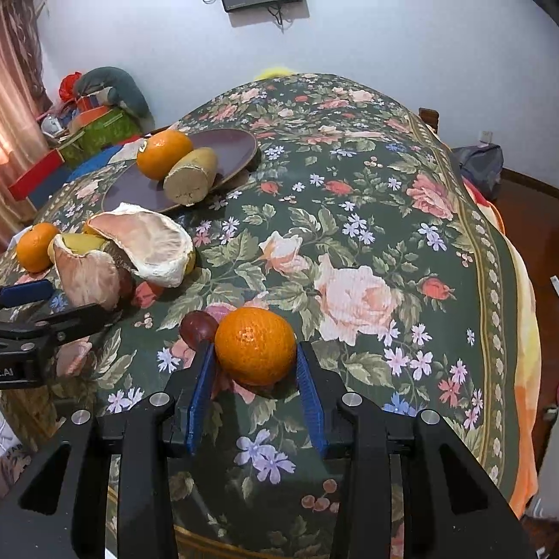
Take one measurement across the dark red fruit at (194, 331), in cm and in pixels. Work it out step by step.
Physical size: about 2.0 cm
Endpoints: (185, 342), (211, 315)
Apparent size = sqrt((211 - 185)^2 + (342 - 315)^2) = 37 px
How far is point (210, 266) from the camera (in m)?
0.173
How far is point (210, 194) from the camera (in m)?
0.231
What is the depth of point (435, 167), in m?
0.225
